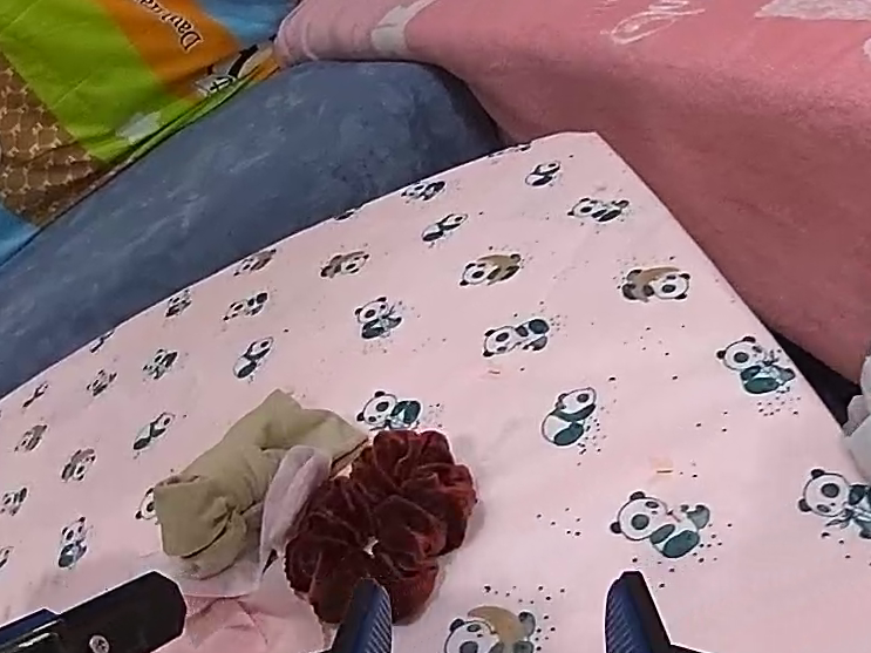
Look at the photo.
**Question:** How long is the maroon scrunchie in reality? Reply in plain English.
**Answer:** A ruler laid along the maroon scrunchie would read about 8.8cm.

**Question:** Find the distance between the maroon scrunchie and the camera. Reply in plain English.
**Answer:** The range from the camera to the maroon scrunchie is 27.7cm.

